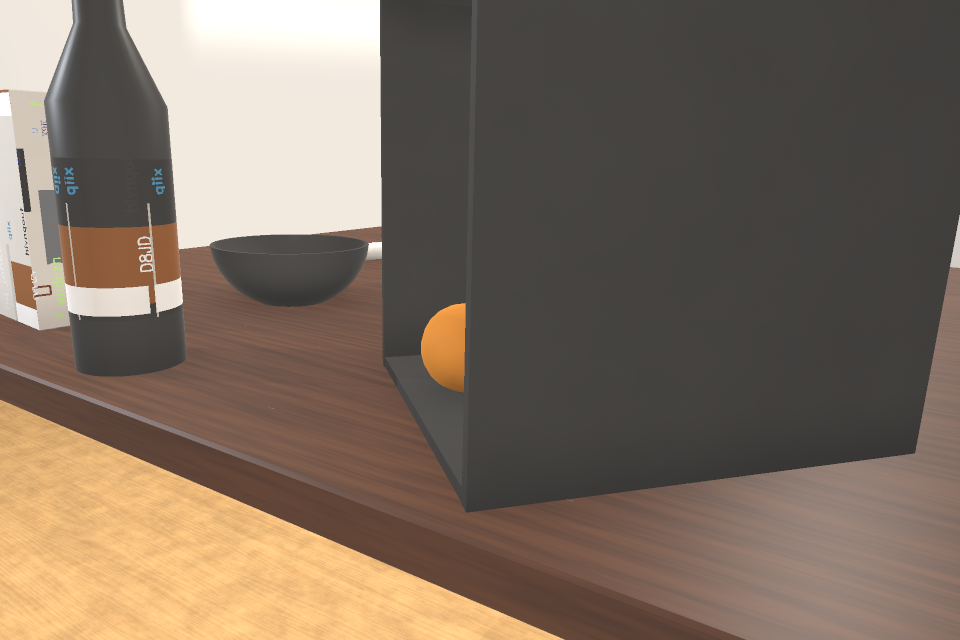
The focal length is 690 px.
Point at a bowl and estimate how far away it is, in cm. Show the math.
Location: (290, 270)
Edge pixels: (219, 270), (359, 270)
Apparent span = 359 - 219 = 140 px
True span: about 13.7 cm
Distance from the camera = focal length * true span / apparent span = 690 * 13.7 / 140 = 67.5 cm
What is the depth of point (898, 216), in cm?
35.0
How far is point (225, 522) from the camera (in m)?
1.724
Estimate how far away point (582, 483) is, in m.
0.331
